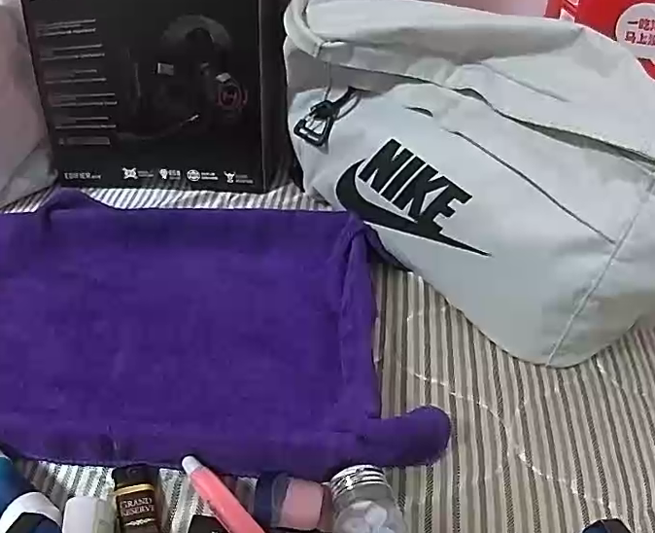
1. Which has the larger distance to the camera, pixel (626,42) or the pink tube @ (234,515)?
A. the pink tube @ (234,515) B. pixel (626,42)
B. pixel (626,42)
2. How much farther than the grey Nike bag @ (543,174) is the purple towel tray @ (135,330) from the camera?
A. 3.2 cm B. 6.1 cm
B. 6.1 cm
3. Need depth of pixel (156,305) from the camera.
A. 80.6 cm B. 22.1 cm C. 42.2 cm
C. 42.2 cm
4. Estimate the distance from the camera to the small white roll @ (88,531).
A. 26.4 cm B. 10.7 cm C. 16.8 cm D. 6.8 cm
A. 26.4 cm
